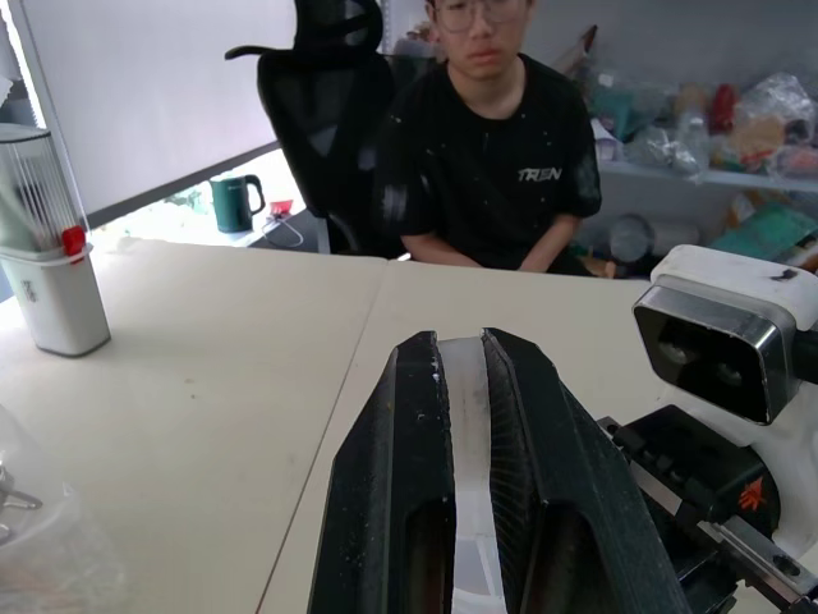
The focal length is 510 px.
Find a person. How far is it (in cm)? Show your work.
Location: (492, 154)
Endpoints: (378, 138), (593, 138)
Size in pixels = 593 - 378 = 215 px
Real size ≈ 38.9 cm
Distance = focal length × real size / size in pixels = 510 × 38.9 / 215 = 92.3 cm
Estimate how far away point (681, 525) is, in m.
0.150
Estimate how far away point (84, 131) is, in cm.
92.9
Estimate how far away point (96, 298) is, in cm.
46.6
